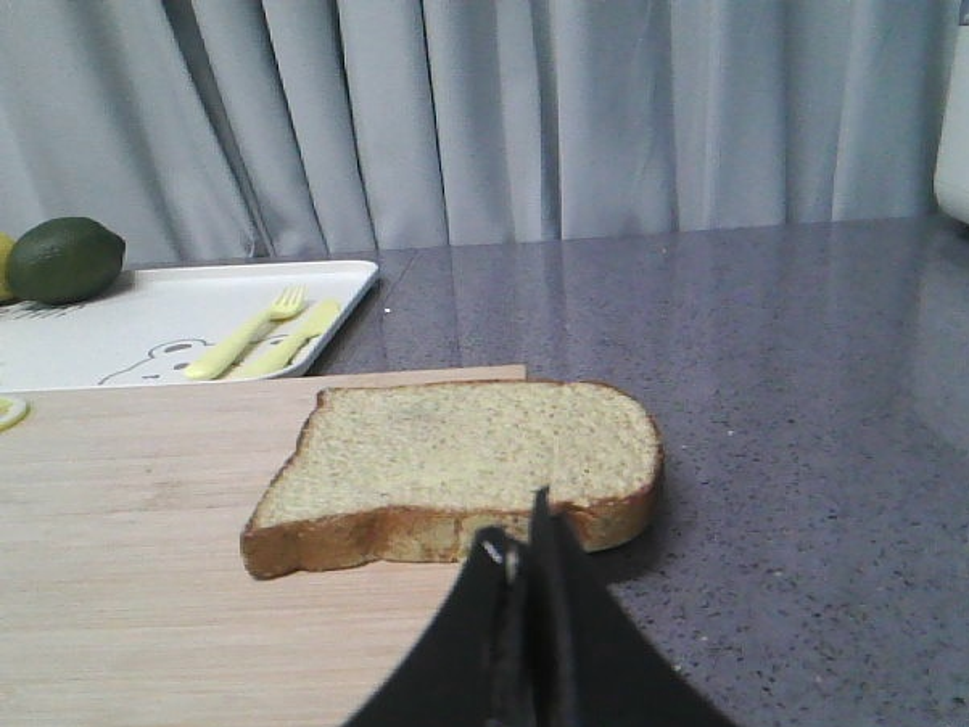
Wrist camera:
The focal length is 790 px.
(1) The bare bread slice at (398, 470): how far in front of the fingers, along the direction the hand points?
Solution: 0.156 m.
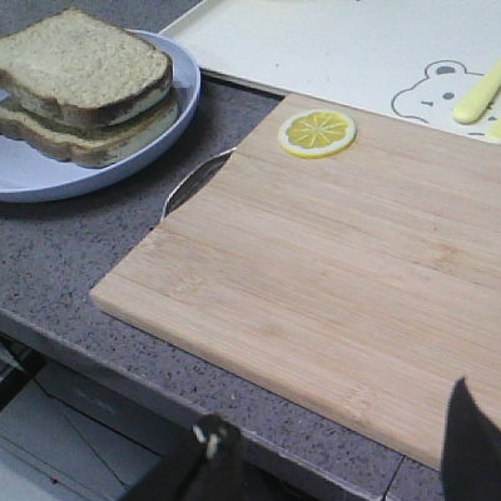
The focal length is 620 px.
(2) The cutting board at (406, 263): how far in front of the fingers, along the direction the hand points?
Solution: 0.260 m.
